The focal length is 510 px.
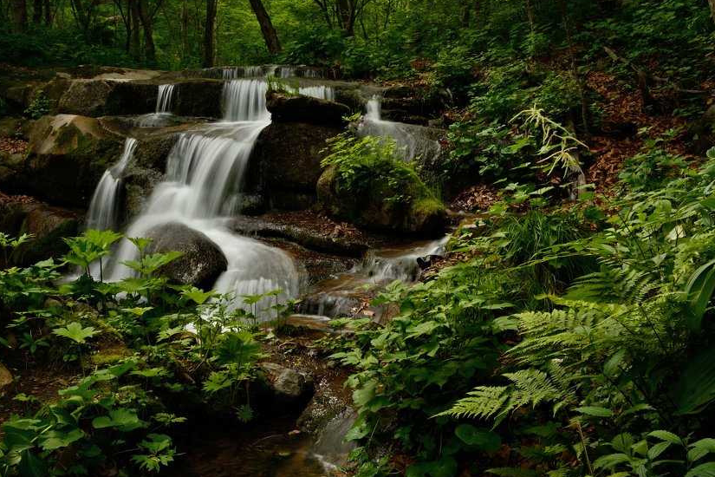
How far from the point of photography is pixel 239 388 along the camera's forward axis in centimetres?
440

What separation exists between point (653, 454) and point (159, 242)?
6922 millimetres

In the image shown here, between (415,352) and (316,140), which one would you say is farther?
(316,140)

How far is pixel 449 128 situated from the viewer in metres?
9.84

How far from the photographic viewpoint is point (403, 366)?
330cm

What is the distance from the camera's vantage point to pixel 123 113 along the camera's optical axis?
12.4 meters

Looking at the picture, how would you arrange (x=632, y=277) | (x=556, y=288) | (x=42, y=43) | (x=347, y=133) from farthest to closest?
1. (x=42, y=43)
2. (x=347, y=133)
3. (x=556, y=288)
4. (x=632, y=277)

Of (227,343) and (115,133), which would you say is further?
(115,133)

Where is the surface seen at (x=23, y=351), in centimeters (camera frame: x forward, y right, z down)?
(448, -303, 102)

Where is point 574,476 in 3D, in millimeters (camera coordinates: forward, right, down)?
(2247, 887, 978)

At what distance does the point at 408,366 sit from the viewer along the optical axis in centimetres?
326

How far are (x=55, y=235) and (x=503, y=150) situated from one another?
8093 mm

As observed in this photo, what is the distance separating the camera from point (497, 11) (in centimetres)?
1239

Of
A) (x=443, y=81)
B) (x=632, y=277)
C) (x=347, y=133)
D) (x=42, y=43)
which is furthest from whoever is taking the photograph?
(x=42, y=43)

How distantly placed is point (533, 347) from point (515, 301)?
1.26 m

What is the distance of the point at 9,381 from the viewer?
4.06m

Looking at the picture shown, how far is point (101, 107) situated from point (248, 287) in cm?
808

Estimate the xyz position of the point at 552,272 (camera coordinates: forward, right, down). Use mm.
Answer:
(3914, 1427, 243)

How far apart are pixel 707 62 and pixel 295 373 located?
27.0 ft

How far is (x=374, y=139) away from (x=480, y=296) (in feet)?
18.0

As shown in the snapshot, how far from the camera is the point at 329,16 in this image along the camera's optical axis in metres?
18.7

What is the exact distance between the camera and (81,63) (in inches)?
615

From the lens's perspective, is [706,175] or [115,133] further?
[115,133]
